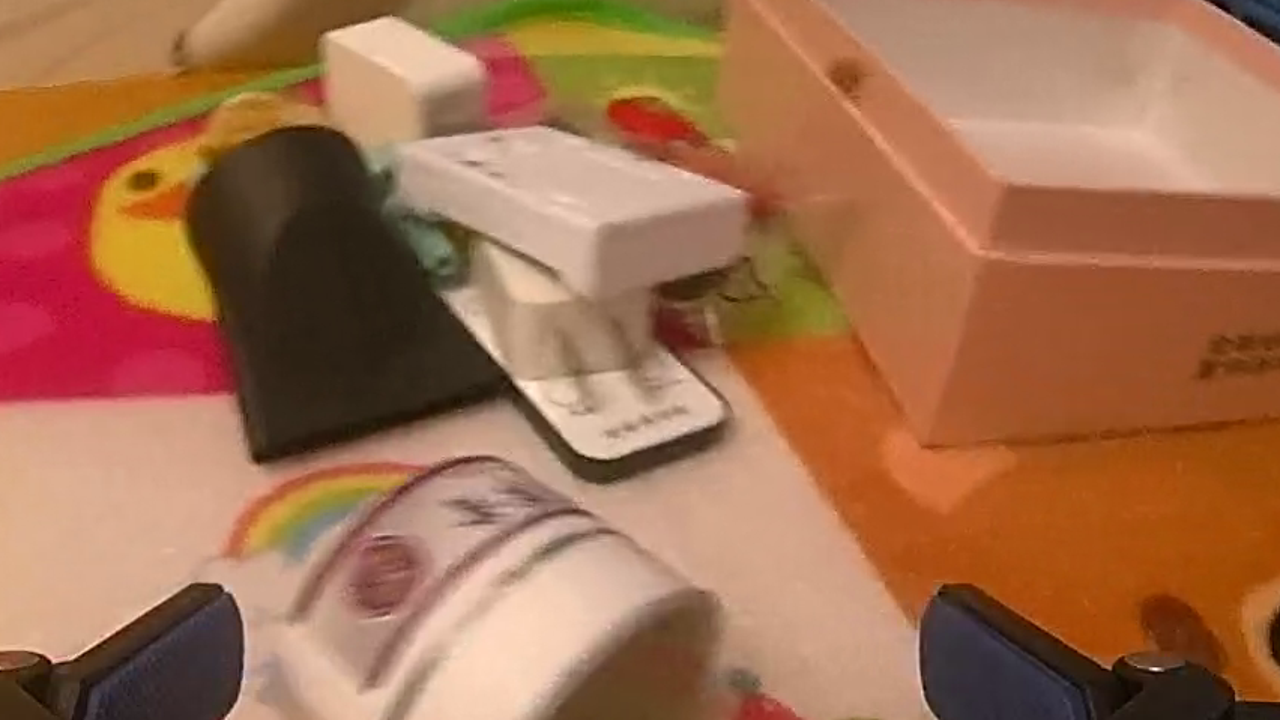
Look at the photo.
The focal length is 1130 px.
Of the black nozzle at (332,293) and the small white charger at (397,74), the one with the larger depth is the small white charger.
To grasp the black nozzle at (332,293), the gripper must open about 4.9 cm.
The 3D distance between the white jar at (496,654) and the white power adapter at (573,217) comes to 11.8 cm.
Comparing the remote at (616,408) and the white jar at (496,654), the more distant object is the remote.
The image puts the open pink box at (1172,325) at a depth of 23.3 cm.
